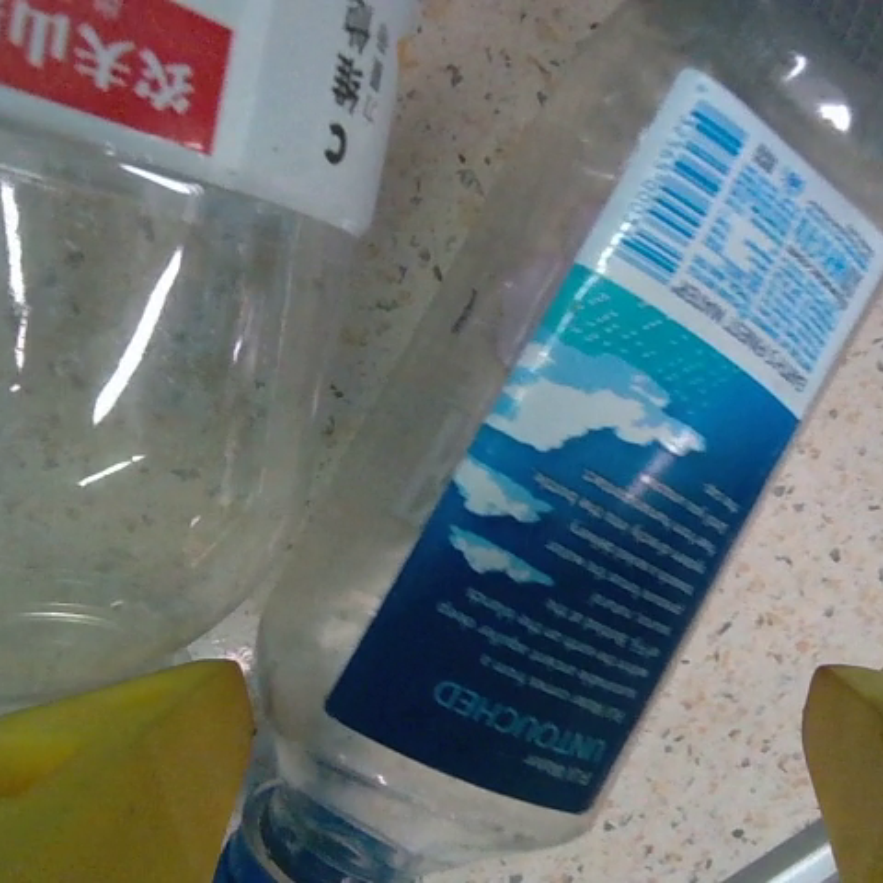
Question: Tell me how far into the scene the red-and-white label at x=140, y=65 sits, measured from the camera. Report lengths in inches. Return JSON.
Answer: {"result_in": 2.3}

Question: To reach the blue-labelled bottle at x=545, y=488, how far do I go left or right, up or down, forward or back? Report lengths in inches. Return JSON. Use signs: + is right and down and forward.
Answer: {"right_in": 0.1, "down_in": -1.1, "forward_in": 0.2}

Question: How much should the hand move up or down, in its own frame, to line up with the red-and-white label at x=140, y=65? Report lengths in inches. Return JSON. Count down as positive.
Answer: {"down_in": -2.9}

